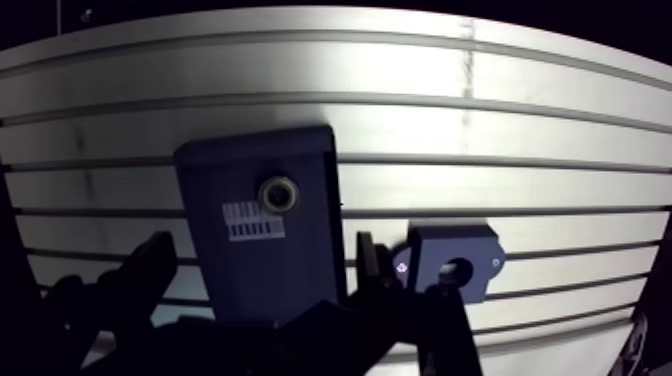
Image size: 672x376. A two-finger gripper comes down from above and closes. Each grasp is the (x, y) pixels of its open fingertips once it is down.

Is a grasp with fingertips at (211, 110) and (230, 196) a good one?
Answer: Yes

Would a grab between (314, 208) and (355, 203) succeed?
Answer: Yes

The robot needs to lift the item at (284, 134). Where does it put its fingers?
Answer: [[232, 125], [254, 219]]

